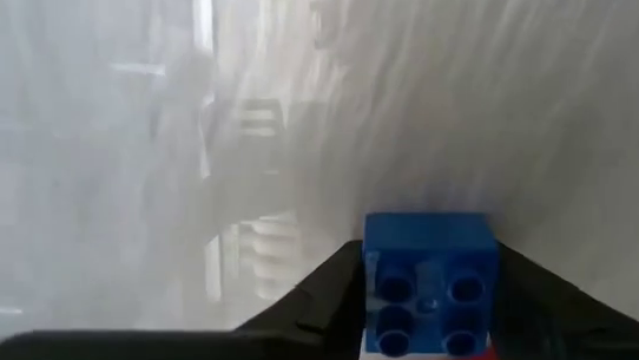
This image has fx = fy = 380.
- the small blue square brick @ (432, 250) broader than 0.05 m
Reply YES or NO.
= NO.
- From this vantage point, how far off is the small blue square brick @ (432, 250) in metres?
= 0.086
